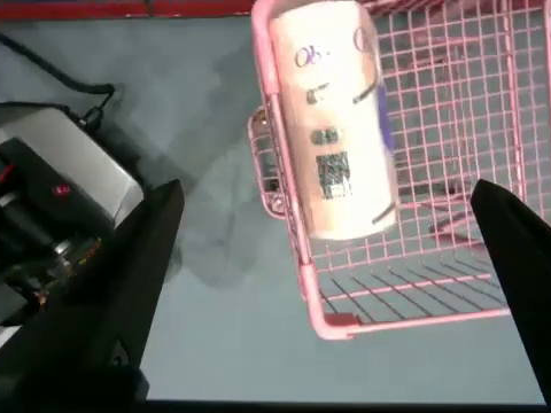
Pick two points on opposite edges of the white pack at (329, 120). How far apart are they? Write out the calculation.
Physical span ≈ 8.9 cm
Edge pixels: (284, 126), (379, 114)
Apparent span = √((379 - 284)² + (126 - 114)²) = 96 px
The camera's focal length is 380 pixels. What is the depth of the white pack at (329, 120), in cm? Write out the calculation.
Depth = focal length × physical span / apparent span = 380 × 8.9 / 96 = 35.2 cm
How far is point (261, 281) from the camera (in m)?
1.089
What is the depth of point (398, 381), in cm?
119.6
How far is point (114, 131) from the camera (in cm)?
98.3
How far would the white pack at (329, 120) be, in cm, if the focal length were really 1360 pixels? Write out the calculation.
Depth = focal length × physical span / apparent span = 1360 × 8.9 / 96 = 126.1 cm
